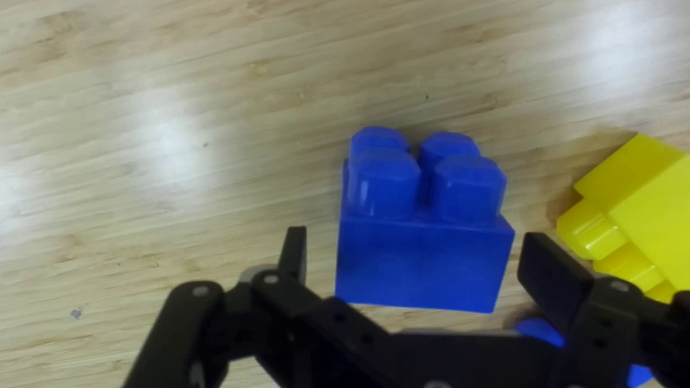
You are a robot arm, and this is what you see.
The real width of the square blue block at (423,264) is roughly 6.1 cm.
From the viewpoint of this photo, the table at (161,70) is 18.0 cm away.
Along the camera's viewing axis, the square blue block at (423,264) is 14.6 cm out.
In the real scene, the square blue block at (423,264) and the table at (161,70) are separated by 14.4 cm, point to point.
